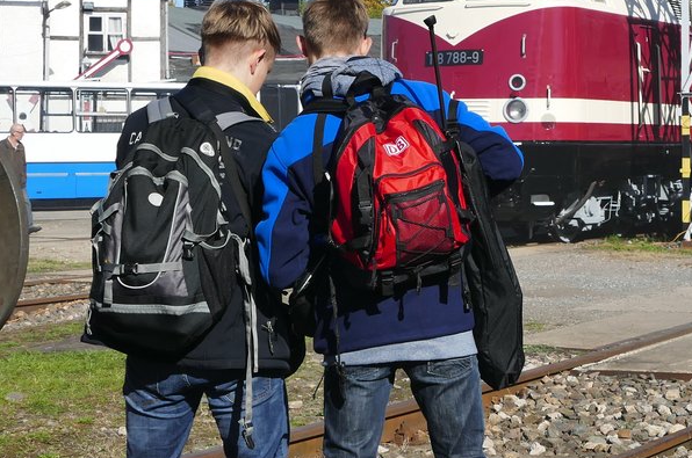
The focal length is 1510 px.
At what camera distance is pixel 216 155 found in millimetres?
4160

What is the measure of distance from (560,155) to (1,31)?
2772cm

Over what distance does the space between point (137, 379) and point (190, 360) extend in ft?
0.67

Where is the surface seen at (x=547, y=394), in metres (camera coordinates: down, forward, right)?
(1.03, 9.29, 1.25)

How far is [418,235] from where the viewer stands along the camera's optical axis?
3.97 m

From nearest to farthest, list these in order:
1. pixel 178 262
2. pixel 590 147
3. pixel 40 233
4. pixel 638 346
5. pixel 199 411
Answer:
1. pixel 178 262
2. pixel 199 411
3. pixel 638 346
4. pixel 590 147
5. pixel 40 233

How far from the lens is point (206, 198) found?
4058mm

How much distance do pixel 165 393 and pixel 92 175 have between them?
30.5 meters

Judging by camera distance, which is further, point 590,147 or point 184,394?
point 590,147

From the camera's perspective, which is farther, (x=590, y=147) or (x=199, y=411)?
(x=590, y=147)

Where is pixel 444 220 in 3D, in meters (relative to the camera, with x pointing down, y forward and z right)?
(-0.02, 4.02, 0.26)

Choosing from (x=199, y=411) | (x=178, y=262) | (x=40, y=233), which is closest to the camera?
(x=178, y=262)

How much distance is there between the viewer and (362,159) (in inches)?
158

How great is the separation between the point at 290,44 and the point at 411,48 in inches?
1394

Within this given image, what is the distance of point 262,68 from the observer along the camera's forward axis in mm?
4503

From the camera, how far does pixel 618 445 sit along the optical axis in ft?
25.9

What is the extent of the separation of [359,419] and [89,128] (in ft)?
102

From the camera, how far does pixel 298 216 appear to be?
4.15 meters

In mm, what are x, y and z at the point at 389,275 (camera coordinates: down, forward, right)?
(124, 4038, 117)

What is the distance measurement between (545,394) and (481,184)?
5.25 m

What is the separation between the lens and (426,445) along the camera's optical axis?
7987 mm

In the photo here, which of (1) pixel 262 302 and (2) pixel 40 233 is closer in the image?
(1) pixel 262 302

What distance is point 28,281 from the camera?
16.3 metres
